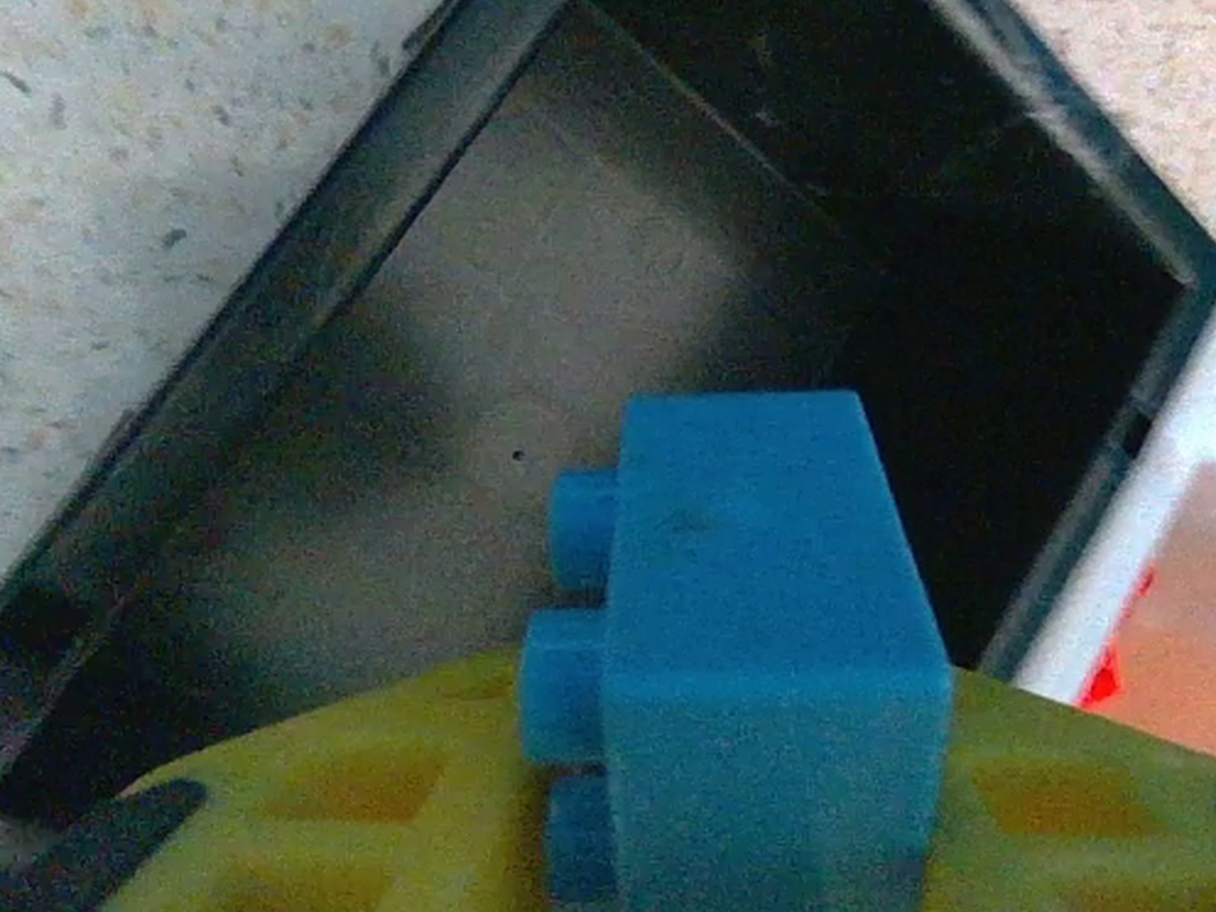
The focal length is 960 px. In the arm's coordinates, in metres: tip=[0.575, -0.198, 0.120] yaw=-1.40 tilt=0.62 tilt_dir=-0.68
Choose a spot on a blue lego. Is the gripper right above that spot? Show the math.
Blue lego: at (748, 665)
Spot straight below the gripper: (468, 489)
Gap right in the picture: about -0.014 m (measured in the arm's xy plane; from this camera angle, the point appears right of the landing spot)
Gap up in the picture: about 0.018 m (measured in the arm's xy plane; from this camera angle, the point appears below the landing spot)
Picture right, in the arm's axes = (cos(yaw), sin(yaw)) = (cos(-1.40), sin(-1.40)) = (0.170, -0.985)
Picture up, in the arm's axes = (-sin(yaw), cos(yaw)) = (0.985, 0.170)
Move = gap right * picture right + gap up * picture up = -0.014 * (0.170, -0.985) + 0.018 * (0.985, 0.170) = (0.015, 0.017) m
New position = tip + move = (0.575, -0.198) + (0.015, 0.017) = (0.590, -0.181) m
Distance to move = sqrt(0.015^2 + 0.017^2) = 0.023 m
Lined up (within 0.02 m)? 0.023 >= 0.02, so no
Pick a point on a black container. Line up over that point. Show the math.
Black container: at (528, 246)
Spot straight below the gripper: (468, 489)
Gap right in the picture: about 0.012 m
Gap up in the picture: about 0.046 m
Picture right, in the arm's axes = (cos(yaw), sin(yaw)) = (cos(-1.40), sin(-1.40)) = (0.170, -0.985)
Picture up, in the arm's axes = (-sin(yaw), cos(yaw)) = (0.985, 0.170)
Move = gap right * picture right + gap up * picture up = 0.012 * (0.170, -0.985) + 0.046 * (0.985, 0.170) = (0.047, -0.004) m
New position = tip + move = (0.575, -0.198) + (0.047, -0.004) = (0.622, -0.202) m
Distance to move = sqrt(0.047^2 + (-0.004)^2) = 0.047 m
Lined up already (within 0.02 m)? 0.047 >= 0.02, so no
